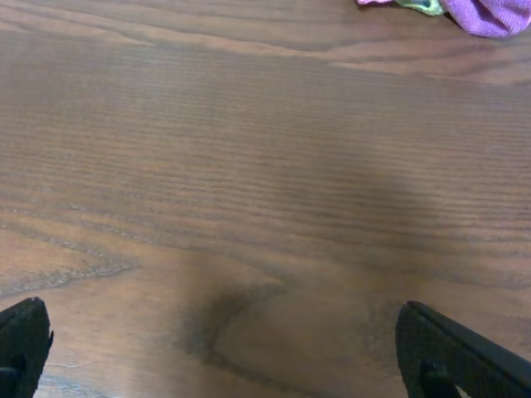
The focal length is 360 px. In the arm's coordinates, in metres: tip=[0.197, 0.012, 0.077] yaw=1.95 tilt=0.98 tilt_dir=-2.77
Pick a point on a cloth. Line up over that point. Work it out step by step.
Cloth: at (492, 18)
Where the gripper would land: (214, 367)
Gap right in the picture ≈ 0.226 m
Gap up in the picture ≈ 0.262 m
Picture right, in the arm's axes = (cos(yaw), sin(yaw)) = (cos(1.95), sin(1.95)) = (-0.370, 0.929)
Picture up, in the arm's axes = (-sin(yaw), cos(yaw)) = (-0.929, -0.370)
Move = gap right × picture right + gap up × picture up = 0.226 × (-0.370, 0.929) + 0.262 × (-0.929, -0.370) = (-0.327, 0.113) m
New position = tip + move = (0.197, 0.012) + (-0.327, 0.113) = (-0.130, 0.125) m
Length of the move = √((-0.327)² + 0.113²) = 0.346 m
Lined up already (within 0.02 m)? 0.346 ≥ 0.02, so no
